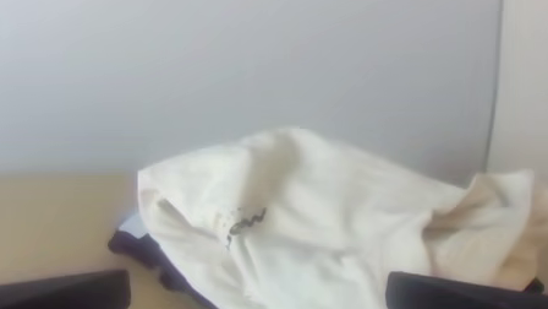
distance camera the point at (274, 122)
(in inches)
29.1 in
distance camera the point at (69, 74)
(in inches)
26.4 in
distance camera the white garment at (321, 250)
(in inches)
9.4 in
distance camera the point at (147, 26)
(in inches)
26.0 in
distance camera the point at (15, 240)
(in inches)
14.4 in
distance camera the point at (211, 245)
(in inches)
11.3 in
